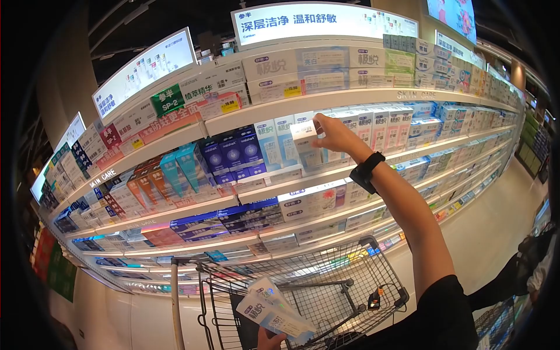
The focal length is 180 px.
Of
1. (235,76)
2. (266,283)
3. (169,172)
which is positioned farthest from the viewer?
(169,172)

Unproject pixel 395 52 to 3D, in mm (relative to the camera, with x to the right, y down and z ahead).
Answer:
(279, -339, 316)

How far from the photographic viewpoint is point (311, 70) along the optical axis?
337 millimetres

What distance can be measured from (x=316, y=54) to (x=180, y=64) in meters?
0.59

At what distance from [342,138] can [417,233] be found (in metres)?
0.22

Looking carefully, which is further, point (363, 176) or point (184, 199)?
point (184, 199)

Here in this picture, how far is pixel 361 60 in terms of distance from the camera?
330 mm

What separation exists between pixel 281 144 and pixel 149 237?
0.71 m

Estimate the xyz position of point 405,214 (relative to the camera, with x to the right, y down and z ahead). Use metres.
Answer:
(0.200, 0.057, 0.258)

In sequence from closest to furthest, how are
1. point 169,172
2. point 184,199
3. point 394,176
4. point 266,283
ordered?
point 394,176, point 266,283, point 169,172, point 184,199

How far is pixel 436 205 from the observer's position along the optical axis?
40.48 inches

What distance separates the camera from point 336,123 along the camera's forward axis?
348mm

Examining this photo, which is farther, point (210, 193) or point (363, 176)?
point (210, 193)

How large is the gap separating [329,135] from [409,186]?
18.5 cm

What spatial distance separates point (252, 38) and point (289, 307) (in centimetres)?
91.2

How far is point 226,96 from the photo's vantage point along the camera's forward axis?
33.5 centimetres

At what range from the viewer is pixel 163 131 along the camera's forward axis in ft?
1.14

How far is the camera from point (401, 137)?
20.76 inches

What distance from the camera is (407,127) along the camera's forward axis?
1.655 feet

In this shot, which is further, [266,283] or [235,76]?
[266,283]

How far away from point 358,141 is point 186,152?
423 mm

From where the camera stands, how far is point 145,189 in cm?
44.5

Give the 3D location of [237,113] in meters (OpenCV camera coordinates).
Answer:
(-0.113, -0.150, 0.365)
